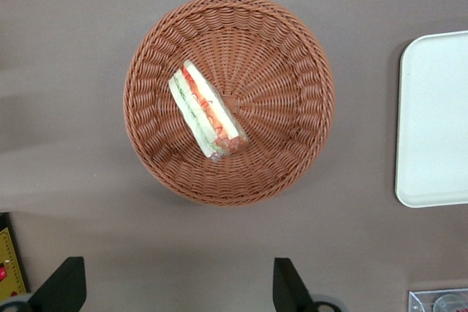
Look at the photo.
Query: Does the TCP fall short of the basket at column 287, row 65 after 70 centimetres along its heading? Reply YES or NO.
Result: NO.
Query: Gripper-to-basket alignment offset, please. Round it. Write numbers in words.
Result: Right by thirteen centimetres, then up by fourteen centimetres.
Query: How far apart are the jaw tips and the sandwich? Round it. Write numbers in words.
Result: Twenty-six centimetres.
